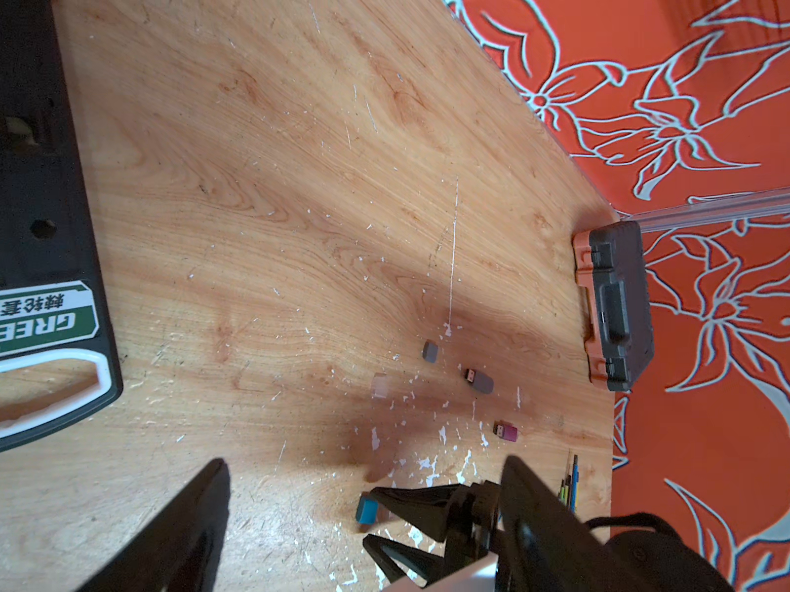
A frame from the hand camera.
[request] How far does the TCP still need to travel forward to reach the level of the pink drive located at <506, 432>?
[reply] 23.5 centimetres
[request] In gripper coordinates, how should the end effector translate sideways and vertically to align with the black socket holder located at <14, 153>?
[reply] left by 17.4 centimetres / up by 6.9 centimetres
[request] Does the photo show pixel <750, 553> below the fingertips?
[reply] yes
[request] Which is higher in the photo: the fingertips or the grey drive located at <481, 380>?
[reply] the grey drive located at <481, 380>
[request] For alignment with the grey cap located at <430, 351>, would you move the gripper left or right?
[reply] right
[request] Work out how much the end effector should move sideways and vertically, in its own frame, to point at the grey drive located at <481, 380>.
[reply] right by 13.8 centimetres / down by 18.4 centimetres
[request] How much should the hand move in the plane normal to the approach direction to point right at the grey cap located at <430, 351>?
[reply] right by 6.8 centimetres / down by 12.5 centimetres
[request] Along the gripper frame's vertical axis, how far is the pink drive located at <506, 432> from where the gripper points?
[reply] down by 25.7 centimetres
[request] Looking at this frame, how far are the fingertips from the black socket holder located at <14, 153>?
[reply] 21.8 centimetres
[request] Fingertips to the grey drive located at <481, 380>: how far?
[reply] 33.4 centimetres
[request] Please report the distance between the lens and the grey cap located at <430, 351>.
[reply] 34.6 centimetres
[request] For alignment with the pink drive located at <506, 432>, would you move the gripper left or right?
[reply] right
